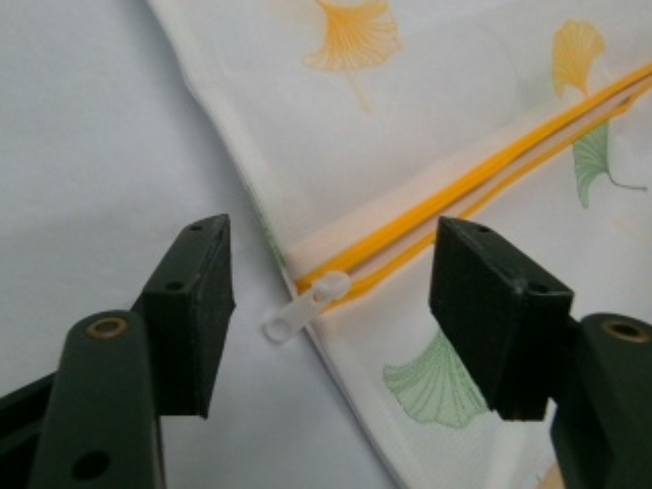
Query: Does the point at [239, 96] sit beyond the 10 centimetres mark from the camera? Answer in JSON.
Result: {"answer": true}
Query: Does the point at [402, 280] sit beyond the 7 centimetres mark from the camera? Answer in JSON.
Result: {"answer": true}
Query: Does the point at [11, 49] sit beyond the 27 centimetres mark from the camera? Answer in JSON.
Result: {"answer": false}
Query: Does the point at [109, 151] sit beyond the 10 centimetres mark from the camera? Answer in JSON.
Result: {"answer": true}
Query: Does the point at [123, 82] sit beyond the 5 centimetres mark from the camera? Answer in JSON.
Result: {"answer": true}
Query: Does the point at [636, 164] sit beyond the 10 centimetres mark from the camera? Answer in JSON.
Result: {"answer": true}
